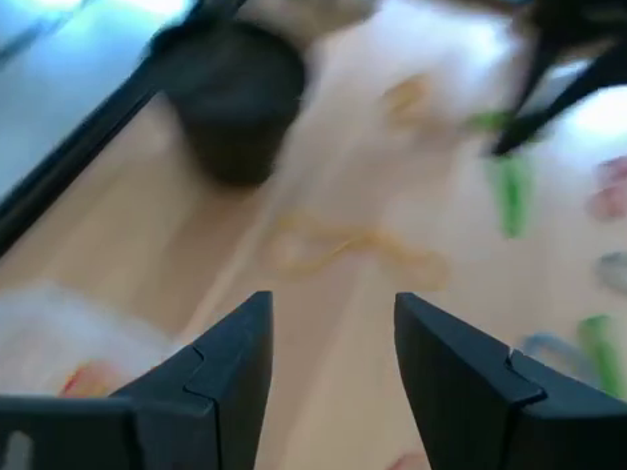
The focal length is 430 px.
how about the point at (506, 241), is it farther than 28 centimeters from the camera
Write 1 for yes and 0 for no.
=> 1
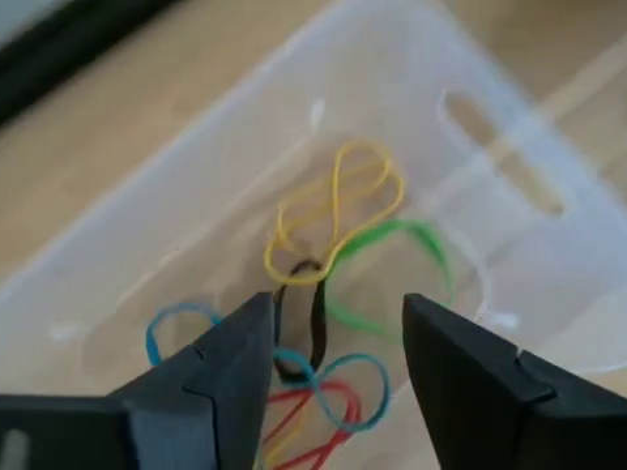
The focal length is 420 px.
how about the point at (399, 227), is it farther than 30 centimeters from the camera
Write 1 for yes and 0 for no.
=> 0
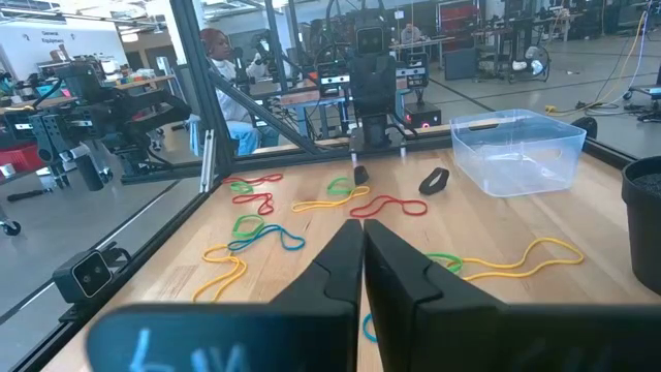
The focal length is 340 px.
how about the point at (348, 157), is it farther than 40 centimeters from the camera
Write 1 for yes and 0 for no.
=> 1
